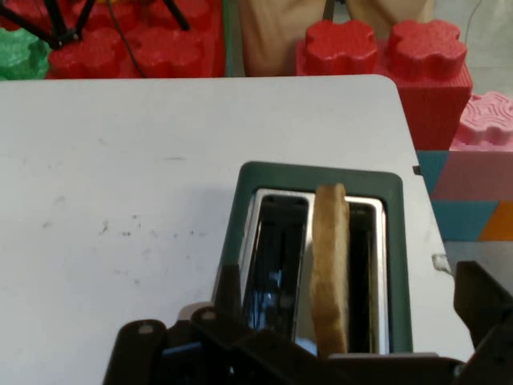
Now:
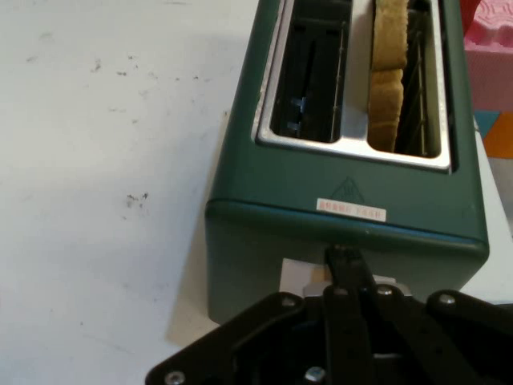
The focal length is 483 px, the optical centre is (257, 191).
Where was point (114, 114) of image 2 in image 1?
[118, 276]
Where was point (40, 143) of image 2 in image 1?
[53, 311]
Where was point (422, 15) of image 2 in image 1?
[370, 217]
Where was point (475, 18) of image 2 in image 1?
[462, 122]
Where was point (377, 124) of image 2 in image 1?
[326, 352]
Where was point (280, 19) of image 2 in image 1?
[248, 232]
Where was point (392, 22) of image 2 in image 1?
[324, 288]
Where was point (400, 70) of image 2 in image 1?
[336, 316]
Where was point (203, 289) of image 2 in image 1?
out of view
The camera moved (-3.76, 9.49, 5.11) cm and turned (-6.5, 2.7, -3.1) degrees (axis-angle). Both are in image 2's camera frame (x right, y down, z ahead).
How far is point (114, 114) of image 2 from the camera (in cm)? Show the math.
Match in image 1: (118, 276)
Lens distortion: small
Without the rotation = (118, 276) rotated by (6.5, -2.7, 3.1) degrees = (92, 213)
Parallax in y = 213 − 114 = 99 px
Pixels from centre = 213 − 191 = 22 px
Depth = (focal length × move down − pixels from centre × move ahead) / parallax = (483 × 9.49 − 22 × 5.11) / 99 = (4583.67 − 112.42) / 99 = 4471.25 / 99 = 45.2 cm
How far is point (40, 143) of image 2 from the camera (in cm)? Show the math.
Match in image 1: (53, 311)
Lens distortion: small
Without the rotation = (53, 311) rotated by (6.5, -2.7, 3.1) degrees = (25, 244)
Parallax in y = 244 − 143 = 101 px
Pixels from centre = 244 − 191 = 53 px
Depth = (focal length × move down − pixels from centre × move ahead) / parallax = (483 × 9.49 − 53 × 5.11) / 101 = (4583.67 − 270.83) / 101 = 4312.84 / 101 = 42.7 cm
